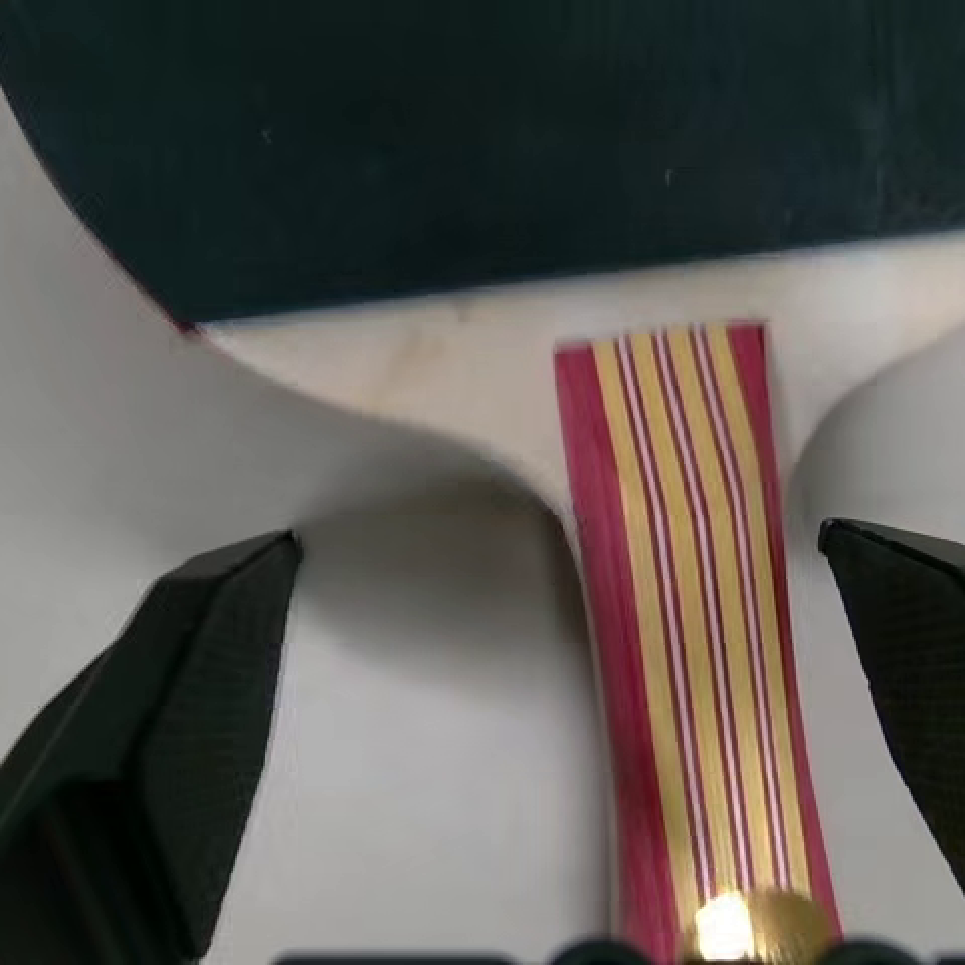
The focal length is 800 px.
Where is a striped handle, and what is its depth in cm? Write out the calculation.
Location: (666, 423)
Opposite edges: (655, 334), (724, 890)
Size in the image = √((724 − 655)² + (890 − 334)²) = 560 px
True size ≈ 6.6 cm
Depth = focal length × true size / size in the image = 800 × 6.6 / 560 = 9.4 cm
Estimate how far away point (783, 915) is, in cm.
9.1
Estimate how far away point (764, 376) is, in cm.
9.8
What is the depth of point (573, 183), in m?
0.098
